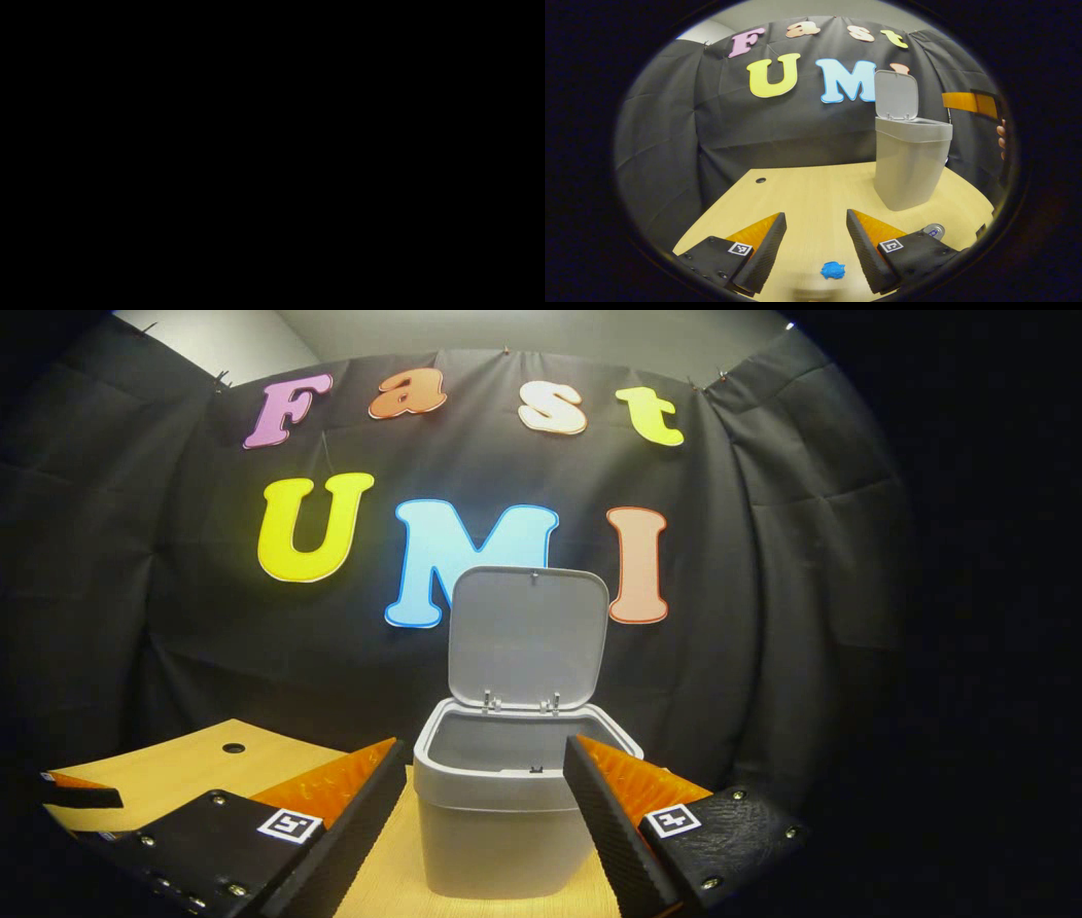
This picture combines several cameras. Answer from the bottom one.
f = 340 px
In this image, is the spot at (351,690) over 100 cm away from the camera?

No.

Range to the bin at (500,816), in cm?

Somewhere near 22.6 cm.

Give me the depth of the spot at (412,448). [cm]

About 63.3 cm from the camera.

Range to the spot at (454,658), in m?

Its depth is about 0.381 m.

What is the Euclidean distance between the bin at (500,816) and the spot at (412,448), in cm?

The distance is about 80.2 cm.

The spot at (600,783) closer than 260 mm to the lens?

Yes.

